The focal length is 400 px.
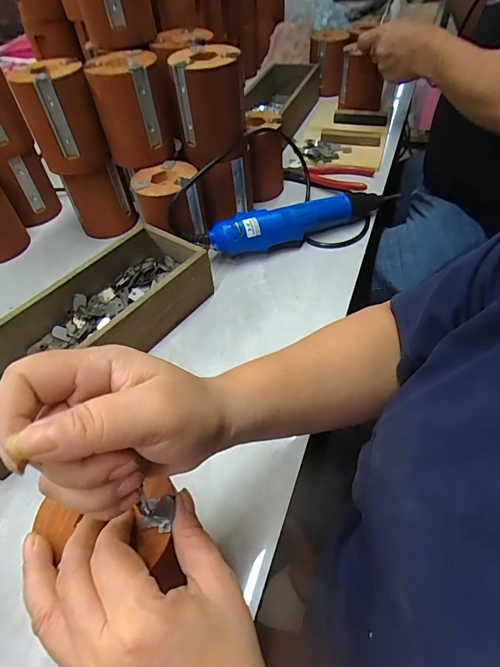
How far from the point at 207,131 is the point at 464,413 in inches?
16.16

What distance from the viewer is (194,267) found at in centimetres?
42.6

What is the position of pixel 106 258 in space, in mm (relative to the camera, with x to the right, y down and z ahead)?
(-161, -84, 450)

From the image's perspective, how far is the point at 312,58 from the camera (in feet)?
2.679

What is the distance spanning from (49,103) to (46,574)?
0.447m

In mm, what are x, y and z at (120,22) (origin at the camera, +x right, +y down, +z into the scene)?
(-145, -348, 448)

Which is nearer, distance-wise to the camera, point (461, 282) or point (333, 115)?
point (461, 282)

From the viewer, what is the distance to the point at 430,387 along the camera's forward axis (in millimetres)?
227

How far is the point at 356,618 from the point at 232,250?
15.10 inches

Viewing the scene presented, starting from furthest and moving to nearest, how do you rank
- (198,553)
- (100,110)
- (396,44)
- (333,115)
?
(333,115), (396,44), (100,110), (198,553)

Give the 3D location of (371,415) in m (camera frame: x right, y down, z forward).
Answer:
(0.088, 0.059, 0.289)

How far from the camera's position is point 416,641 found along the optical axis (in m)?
0.168

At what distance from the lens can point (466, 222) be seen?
64.0 cm

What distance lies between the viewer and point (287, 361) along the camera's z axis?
0.247 metres

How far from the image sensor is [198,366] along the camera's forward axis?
416 millimetres

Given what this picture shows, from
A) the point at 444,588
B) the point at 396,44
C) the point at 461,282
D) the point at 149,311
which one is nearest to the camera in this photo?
the point at 444,588

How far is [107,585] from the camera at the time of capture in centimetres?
17.9

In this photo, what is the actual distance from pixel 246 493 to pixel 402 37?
683 mm

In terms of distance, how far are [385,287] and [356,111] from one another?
341 millimetres

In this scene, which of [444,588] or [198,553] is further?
[198,553]

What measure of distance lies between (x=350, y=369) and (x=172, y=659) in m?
0.177

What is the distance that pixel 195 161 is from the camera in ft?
1.646

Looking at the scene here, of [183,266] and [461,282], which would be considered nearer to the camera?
[461,282]
